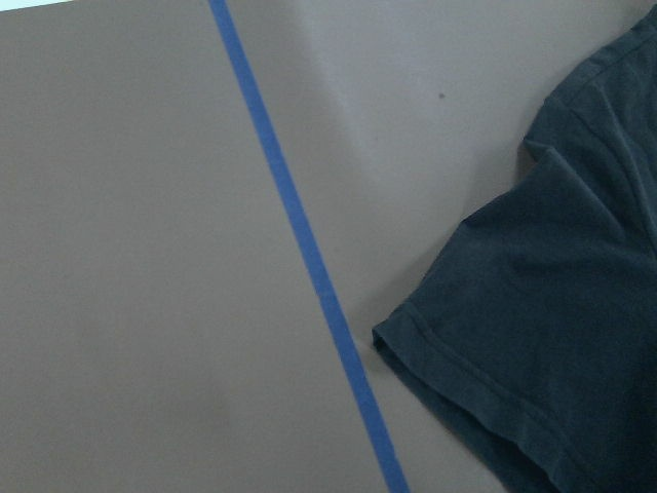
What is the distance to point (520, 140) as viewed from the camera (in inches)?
12.52

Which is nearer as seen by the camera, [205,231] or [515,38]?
[205,231]

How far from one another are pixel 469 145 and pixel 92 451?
26.9 centimetres

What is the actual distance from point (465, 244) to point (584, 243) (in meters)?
0.081

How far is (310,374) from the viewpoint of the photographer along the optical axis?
245 mm

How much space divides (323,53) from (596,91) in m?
0.190

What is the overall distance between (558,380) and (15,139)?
323 millimetres

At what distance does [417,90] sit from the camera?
31.1 cm

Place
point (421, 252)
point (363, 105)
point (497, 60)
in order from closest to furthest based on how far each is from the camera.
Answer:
point (421, 252) < point (363, 105) < point (497, 60)

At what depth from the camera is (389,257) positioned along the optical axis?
27.3 cm

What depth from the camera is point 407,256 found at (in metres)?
0.276

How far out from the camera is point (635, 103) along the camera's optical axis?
341 mm

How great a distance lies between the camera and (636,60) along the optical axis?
1.146 feet

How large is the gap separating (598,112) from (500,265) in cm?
13.8

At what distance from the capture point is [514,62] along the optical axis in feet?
1.104

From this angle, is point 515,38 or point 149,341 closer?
point 149,341

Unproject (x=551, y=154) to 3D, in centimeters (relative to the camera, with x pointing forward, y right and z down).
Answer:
(29.4, 13.7, -5.8)

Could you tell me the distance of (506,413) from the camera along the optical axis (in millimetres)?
255

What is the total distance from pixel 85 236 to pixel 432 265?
0.186 metres

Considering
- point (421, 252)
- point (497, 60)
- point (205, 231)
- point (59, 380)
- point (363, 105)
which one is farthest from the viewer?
point (497, 60)

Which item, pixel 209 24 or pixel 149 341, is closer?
pixel 149 341

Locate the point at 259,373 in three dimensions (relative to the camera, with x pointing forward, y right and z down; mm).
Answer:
(240, -35, 62)

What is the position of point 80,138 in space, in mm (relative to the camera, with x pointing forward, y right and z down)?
(256, -133, -60)
